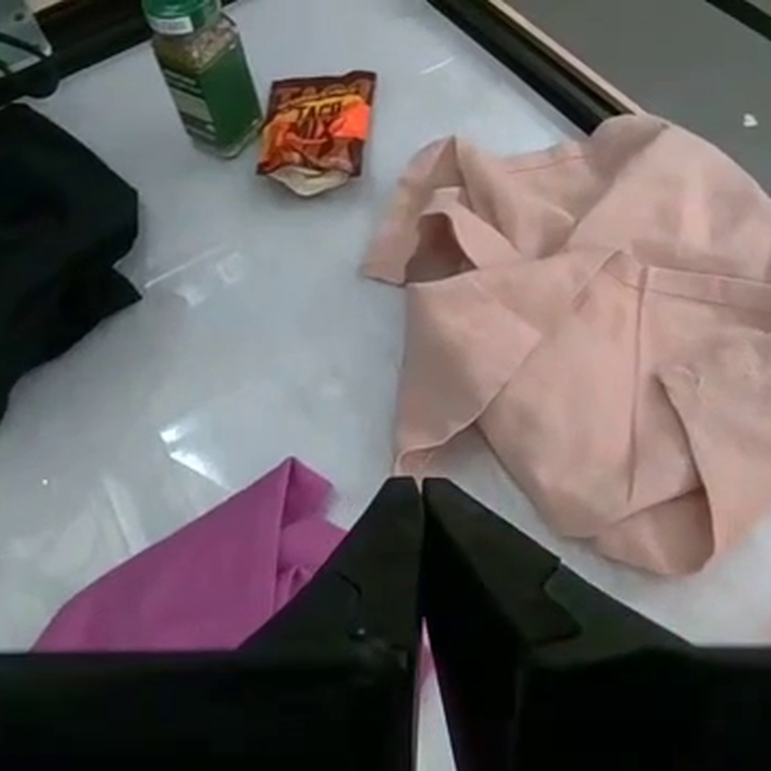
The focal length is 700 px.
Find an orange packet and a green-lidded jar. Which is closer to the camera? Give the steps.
Orange packet: at (315, 131), depth ~ 46.6 cm
Green-lidded jar: at (198, 43), depth ~ 41.3 cm
Compare the depths: 41.3 < 46.6
Closer to the camera: green-lidded jar
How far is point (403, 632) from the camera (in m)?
0.061
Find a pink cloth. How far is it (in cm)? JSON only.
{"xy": [643, 311], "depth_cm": 37.2}
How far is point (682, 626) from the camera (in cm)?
30.5
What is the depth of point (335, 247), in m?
0.437
